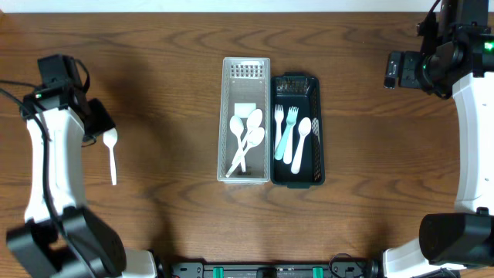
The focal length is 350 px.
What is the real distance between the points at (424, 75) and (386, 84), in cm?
7.6
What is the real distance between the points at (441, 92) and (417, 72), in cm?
6.2
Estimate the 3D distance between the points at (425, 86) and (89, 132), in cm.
63.9
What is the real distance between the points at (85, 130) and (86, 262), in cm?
30.9
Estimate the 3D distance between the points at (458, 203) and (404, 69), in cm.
27.9
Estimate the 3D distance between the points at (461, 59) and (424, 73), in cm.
13.0
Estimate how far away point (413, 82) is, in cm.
63.5
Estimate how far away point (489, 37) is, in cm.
45.8
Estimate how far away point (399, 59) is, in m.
0.655
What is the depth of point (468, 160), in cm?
44.9
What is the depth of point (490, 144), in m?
0.425
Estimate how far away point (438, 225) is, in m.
0.462
